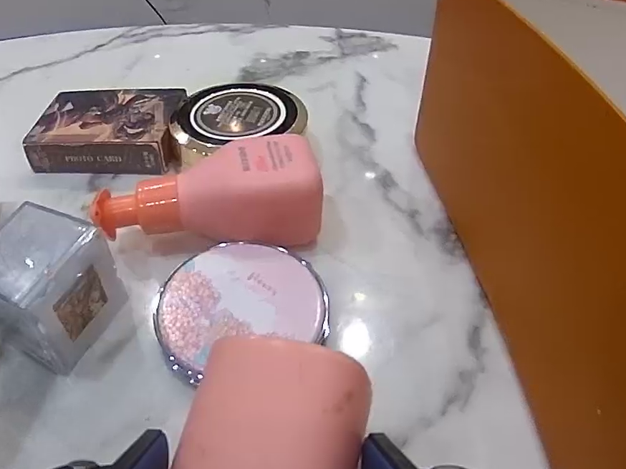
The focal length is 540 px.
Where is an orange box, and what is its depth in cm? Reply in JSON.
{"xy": [598, 236], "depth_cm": 14.2}
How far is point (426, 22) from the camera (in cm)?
112.5
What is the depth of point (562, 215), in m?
0.161
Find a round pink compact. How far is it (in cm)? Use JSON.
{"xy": [243, 304], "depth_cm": 21.5}
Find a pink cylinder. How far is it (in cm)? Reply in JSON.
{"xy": [268, 458], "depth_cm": 10.7}
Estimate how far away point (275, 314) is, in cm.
21.1
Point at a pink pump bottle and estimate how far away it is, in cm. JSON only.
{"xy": [233, 190], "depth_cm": 22.1}
